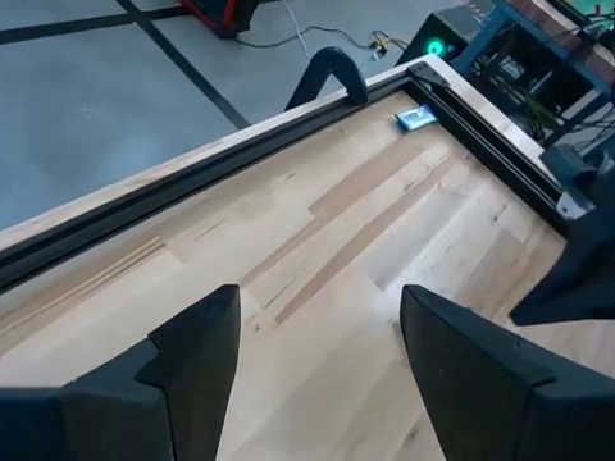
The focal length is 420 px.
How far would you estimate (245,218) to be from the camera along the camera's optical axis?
38.9 centimetres

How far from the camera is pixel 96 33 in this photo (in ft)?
5.60

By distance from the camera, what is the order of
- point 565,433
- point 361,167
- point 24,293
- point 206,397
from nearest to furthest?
point 565,433, point 206,397, point 24,293, point 361,167

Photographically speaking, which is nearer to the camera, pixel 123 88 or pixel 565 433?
pixel 565 433

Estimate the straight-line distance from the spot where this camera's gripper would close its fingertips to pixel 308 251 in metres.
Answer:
0.29

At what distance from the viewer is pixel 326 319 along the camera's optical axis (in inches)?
14.40

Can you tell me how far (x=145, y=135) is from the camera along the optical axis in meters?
1.51

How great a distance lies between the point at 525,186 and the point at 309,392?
469mm

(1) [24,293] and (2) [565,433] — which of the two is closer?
(2) [565,433]

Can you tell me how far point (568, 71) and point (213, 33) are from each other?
1.55m

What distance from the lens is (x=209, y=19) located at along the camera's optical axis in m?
2.01

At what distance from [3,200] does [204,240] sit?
44.68 inches

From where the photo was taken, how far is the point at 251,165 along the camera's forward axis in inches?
16.89

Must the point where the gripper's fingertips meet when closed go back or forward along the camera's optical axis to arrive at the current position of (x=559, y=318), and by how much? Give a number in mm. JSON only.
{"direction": "forward", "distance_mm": 174}

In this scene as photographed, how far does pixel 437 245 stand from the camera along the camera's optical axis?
0.48m

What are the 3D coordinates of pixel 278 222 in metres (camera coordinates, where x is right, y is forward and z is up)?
(-0.029, 0.404, 0.008)

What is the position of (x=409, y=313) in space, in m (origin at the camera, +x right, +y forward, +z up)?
(0.025, 0.102, -0.020)

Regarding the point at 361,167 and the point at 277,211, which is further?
the point at 361,167

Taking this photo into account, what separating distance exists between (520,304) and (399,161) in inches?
11.13

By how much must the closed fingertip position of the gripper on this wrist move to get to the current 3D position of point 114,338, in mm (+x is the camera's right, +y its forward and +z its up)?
(-140, 174, -56)

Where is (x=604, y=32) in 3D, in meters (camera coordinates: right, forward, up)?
(0.955, 1.377, 0.639)

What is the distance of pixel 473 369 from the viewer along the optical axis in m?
0.07

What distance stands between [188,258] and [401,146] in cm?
34.5

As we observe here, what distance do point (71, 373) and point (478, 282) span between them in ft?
1.35

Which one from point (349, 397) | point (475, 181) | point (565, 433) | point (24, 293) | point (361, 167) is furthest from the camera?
point (475, 181)

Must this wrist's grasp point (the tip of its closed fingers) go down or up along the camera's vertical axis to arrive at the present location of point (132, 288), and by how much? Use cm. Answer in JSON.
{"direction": "down", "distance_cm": 2.4}

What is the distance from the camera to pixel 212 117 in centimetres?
171.5
